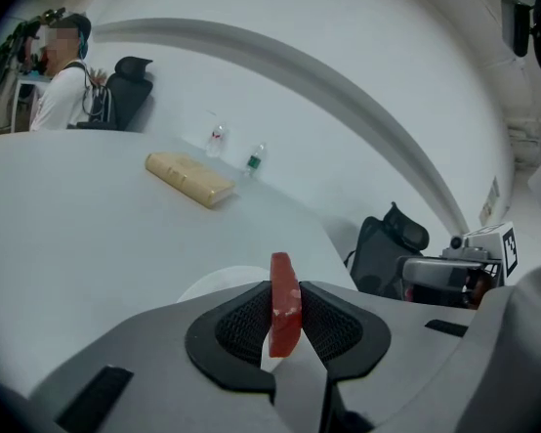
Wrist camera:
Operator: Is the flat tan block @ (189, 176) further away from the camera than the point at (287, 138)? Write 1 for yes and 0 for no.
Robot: 0
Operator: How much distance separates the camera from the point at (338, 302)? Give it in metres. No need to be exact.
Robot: ~0.07 metres
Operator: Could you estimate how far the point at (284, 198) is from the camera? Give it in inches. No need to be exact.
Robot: ~31 inches
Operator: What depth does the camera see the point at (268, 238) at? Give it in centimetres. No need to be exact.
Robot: ~35 centimetres
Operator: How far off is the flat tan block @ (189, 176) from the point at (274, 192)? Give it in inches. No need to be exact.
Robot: ~21 inches
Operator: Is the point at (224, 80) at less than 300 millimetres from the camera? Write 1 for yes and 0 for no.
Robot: 0
